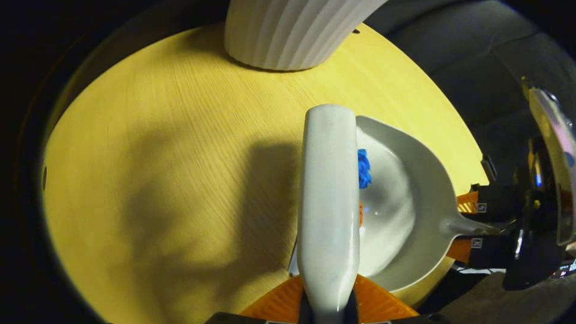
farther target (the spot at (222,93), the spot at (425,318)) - The spot at (222,93)
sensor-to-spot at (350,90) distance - 29.2 centimeters
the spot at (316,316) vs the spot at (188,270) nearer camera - The spot at (316,316)
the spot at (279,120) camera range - 23.8 centimeters
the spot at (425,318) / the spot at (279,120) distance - 25.1 centimeters
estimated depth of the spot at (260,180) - 20.8 centimeters
